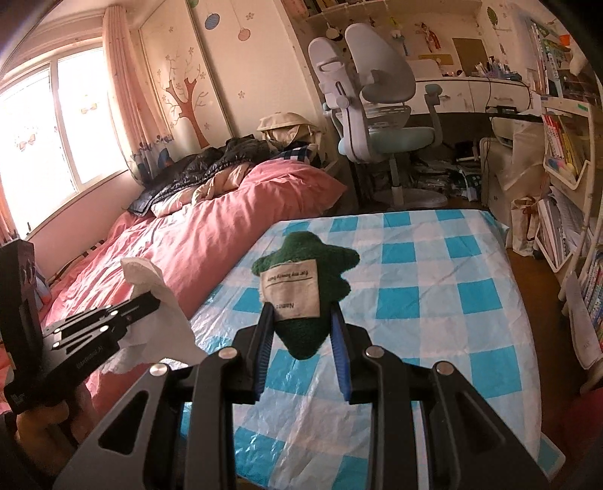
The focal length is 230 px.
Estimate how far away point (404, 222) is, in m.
0.422
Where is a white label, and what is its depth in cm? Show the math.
Position in the image: (302, 287)
Edge pixels: (287, 262), (291, 318)
Span in the image = √((291 − 287)² + (318 − 262)²) = 56 px
True span ≈ 3.0 cm
Distance = focal length × true span / span in the image = 230 × 3.0 / 56 = 12.3 cm
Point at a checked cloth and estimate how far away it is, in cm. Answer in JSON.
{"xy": [433, 302], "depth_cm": 25.3}
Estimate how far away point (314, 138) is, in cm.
112.3
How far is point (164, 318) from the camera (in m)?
0.174
